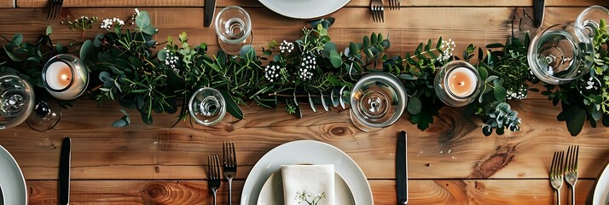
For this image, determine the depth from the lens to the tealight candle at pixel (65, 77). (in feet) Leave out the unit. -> 5
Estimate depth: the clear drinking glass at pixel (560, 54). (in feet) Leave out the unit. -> 5
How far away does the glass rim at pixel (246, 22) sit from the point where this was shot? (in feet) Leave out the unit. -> 5
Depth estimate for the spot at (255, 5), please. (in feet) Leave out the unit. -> 5
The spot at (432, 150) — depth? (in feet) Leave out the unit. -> 5
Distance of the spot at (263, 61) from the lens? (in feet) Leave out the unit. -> 5
